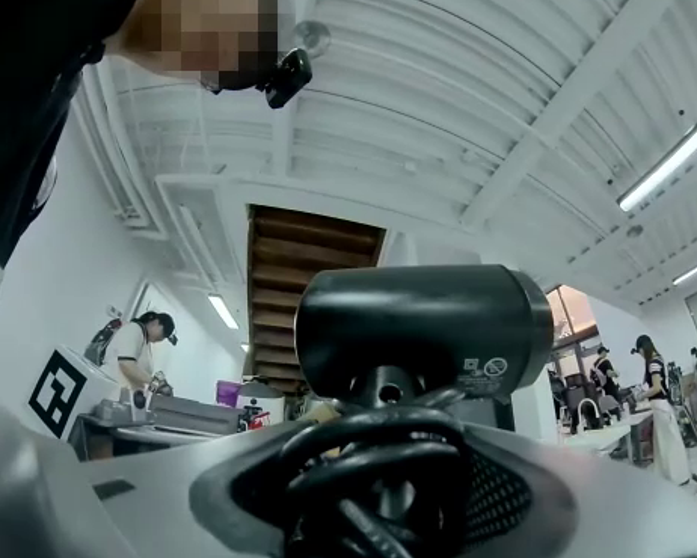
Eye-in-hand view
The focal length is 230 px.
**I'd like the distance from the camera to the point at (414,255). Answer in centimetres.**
186.3 cm

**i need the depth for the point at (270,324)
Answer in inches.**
98.1 in

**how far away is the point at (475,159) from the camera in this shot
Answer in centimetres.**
157.2 cm

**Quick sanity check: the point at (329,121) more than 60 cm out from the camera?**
Yes

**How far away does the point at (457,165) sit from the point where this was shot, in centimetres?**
164.8 cm

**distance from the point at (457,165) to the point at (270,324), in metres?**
2.409 m

